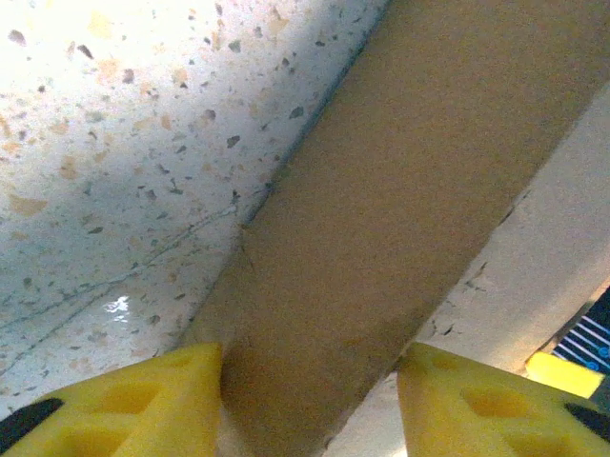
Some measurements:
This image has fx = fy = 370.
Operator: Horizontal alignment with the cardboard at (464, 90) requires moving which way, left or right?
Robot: right
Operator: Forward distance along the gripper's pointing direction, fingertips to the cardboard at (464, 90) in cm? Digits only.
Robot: 0.6
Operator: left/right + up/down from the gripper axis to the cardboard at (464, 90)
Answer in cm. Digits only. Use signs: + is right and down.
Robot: (2.8, -6.4)
